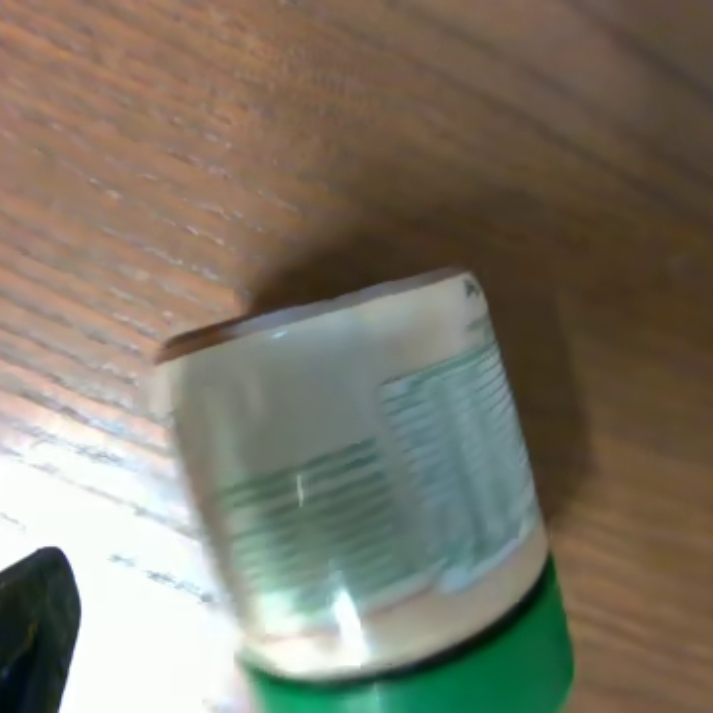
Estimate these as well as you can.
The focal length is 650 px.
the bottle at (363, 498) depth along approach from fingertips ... 1 cm
